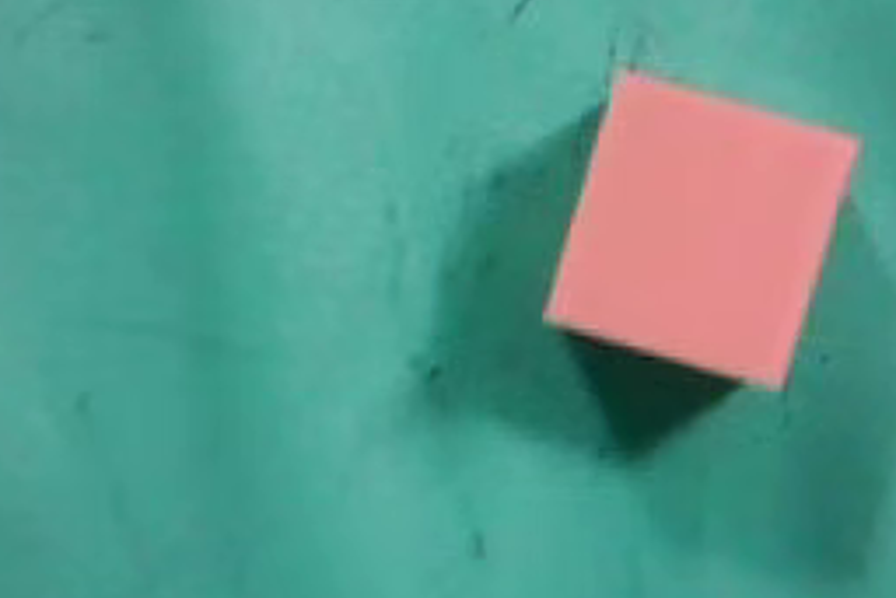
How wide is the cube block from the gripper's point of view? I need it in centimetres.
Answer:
3.0 centimetres
